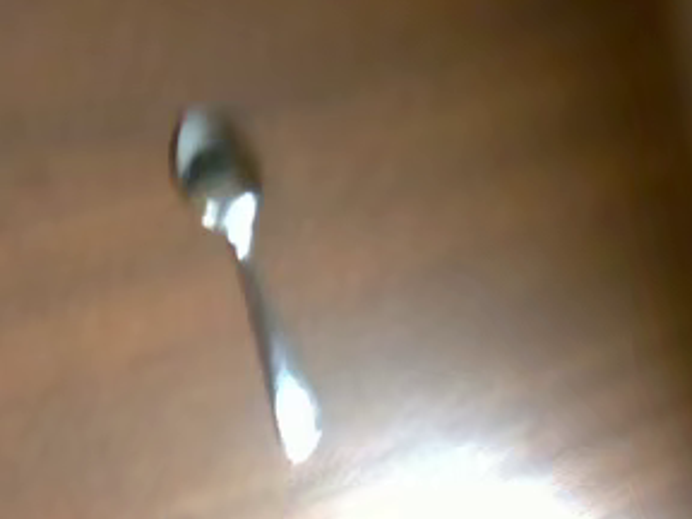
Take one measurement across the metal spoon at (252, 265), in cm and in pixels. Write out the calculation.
Real size ≈ 18.4 cm
Edges: (191, 112), (319, 431)
Size in the image = √((319 - 191)² + (431 - 112)²) = 344 px
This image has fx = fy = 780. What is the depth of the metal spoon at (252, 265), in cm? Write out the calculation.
Distance from the camera = focal length · real size / size in the image = 780 · 18.4 / 344 = 41.7 cm
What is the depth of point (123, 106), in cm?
39.5
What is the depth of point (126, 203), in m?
0.400
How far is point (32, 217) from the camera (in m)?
0.391
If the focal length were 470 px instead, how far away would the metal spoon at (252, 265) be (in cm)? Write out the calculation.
Distance from the camera = focal length · real size / size in the image = 470 · 18.4 / 344 = 25.1 cm
